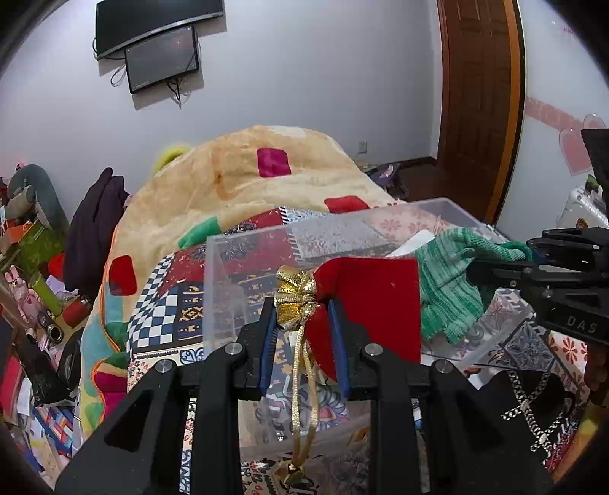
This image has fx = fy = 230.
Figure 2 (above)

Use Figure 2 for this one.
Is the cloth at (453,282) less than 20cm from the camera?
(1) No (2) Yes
2
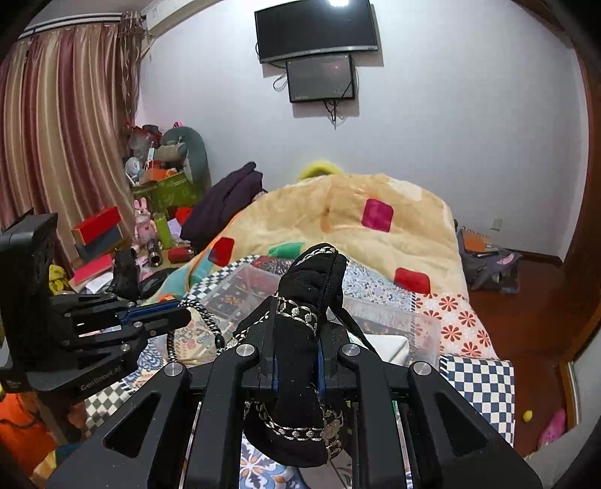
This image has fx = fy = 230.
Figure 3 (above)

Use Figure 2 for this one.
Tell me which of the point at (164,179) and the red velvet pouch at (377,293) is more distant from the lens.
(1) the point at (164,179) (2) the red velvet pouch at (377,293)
1
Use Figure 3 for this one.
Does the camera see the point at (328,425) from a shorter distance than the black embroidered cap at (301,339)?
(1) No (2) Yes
2
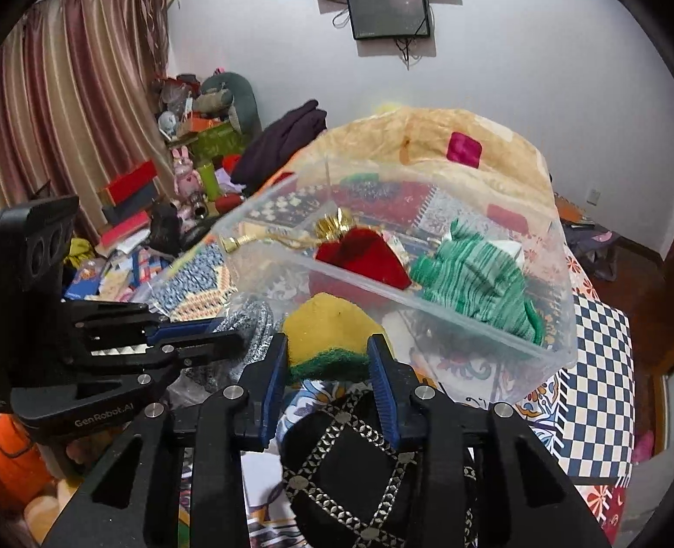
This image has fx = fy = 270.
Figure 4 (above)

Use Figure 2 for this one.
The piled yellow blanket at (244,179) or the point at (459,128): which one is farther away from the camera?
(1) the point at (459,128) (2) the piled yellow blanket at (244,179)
1
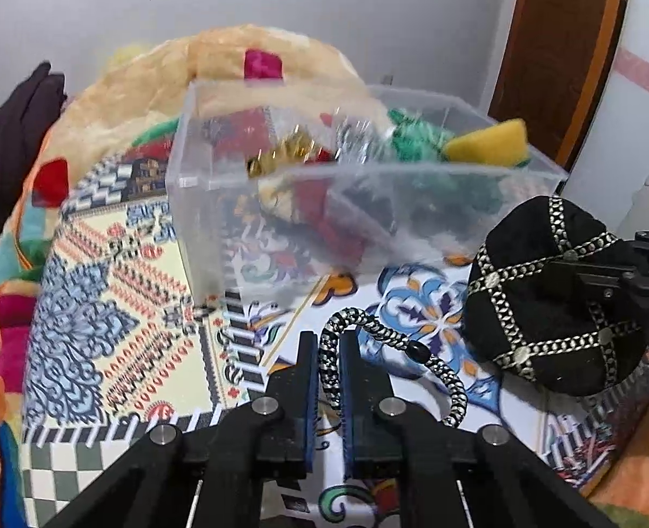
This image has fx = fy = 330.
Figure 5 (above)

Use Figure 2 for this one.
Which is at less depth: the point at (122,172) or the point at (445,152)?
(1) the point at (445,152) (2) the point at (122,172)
2
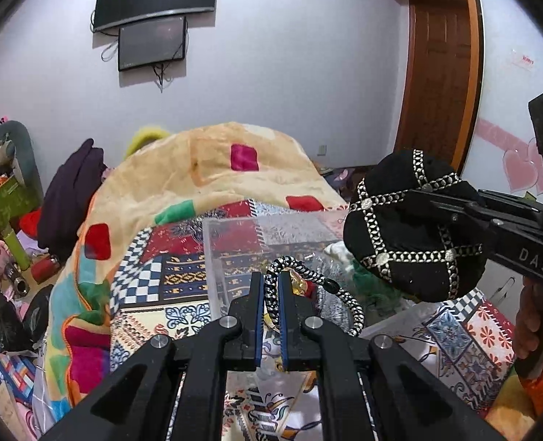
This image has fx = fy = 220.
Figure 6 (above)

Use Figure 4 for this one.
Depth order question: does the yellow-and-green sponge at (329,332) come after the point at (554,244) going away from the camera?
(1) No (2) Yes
1
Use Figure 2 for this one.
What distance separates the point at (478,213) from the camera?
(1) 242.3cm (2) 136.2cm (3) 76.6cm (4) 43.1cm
2
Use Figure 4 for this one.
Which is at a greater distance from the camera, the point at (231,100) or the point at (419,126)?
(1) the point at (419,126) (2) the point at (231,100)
2
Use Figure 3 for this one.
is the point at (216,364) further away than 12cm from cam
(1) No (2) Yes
1
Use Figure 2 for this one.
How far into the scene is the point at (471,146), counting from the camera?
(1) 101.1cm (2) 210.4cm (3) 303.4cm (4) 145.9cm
4
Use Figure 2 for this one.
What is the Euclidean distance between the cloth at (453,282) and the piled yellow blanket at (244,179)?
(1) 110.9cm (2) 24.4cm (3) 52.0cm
3
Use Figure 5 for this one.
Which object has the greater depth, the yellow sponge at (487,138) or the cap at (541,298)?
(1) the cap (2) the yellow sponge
2
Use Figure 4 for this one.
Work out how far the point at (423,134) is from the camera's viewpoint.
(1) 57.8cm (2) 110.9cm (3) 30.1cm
1
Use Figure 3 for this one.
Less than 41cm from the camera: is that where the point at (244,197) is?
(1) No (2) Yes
1
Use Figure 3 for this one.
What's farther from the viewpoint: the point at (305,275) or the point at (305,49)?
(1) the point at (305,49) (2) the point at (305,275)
1
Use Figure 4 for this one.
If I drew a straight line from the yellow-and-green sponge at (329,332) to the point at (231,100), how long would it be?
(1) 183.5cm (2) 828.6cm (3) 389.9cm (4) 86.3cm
1
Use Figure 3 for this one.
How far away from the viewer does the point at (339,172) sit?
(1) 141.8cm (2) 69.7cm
1
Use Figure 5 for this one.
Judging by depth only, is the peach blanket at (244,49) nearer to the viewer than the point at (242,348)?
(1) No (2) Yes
1
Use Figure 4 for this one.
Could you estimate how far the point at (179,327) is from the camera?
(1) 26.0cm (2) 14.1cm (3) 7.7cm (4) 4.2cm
2
